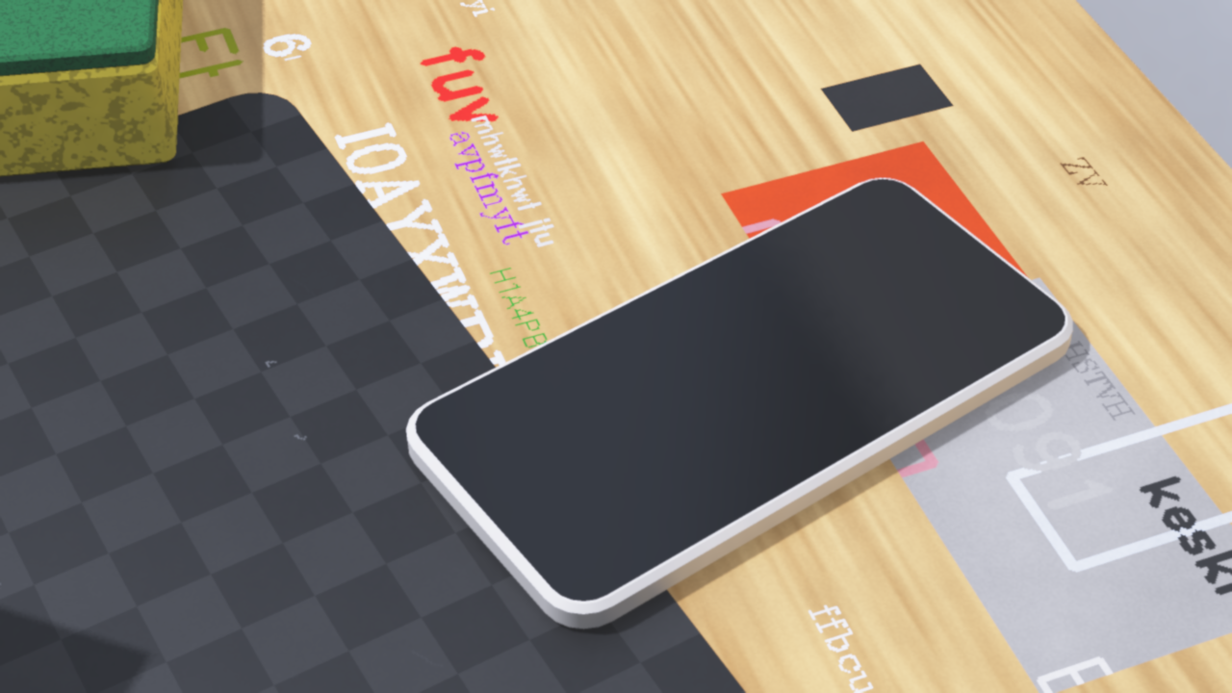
Prompt: distance from camera to the surface at 962,629?
a) 78.3 cm
b) 42.2 cm
c) 270.0 cm
d) 145.4 cm
Response: b) 42.2 cm

Prompt: Could you check if the surface at 169,26 is closer to the camera than 39 cm?
a) No
b) Yes
Response: a) No

Prompt: distance from camera to the surface at 28,106?
a) 99.8 cm
b) 51.0 cm
Response: b) 51.0 cm

Prompt: Between the phone at pixel 731,397 and the surface at 169,26, what's the distance?
a) 19.4 cm
b) 2.1 cm
c) 4.5 cm
d) 9.3 cm
Response: a) 19.4 cm

